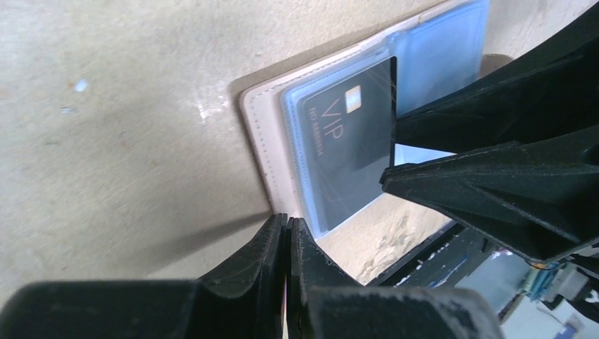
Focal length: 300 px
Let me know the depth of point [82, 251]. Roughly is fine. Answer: 11 centimeters
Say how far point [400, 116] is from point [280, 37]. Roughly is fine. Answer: 8 centimeters
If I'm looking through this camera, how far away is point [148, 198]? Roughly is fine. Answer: 11 centimeters
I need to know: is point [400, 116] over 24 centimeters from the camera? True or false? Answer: False
